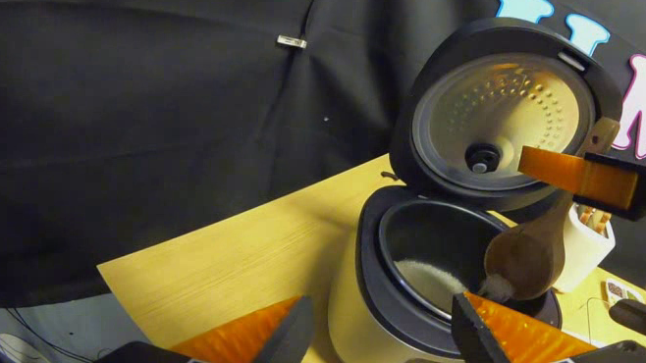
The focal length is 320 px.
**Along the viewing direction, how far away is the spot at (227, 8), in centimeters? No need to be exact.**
roughly 61 cm

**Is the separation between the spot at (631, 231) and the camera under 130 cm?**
yes

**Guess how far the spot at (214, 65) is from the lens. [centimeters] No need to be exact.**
roughly 69 cm

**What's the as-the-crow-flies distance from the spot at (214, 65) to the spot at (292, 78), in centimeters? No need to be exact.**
roughly 28 cm

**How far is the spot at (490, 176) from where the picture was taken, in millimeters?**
roughly 339 mm

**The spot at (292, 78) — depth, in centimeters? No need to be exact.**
roughly 91 cm

